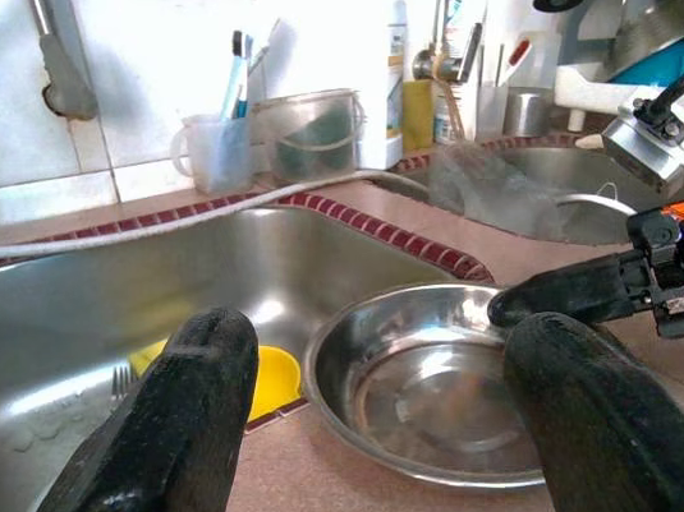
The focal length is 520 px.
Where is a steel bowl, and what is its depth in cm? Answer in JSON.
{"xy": [405, 365], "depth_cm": 29.0}
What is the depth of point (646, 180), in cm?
24.5
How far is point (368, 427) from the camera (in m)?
0.245
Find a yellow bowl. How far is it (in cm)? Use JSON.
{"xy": [278, 378], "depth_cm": 44.4}
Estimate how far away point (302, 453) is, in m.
0.228
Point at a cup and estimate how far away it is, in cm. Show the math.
Position in the image: (220, 164)
Opposite edges: (171, 154), (249, 154)
Span in the image = 249 - 171 = 78 px
Actual span: about 9.0 cm
Depth = focal length * actual span / span in the image = 520 * 9.0 / 78 = 60.0 cm
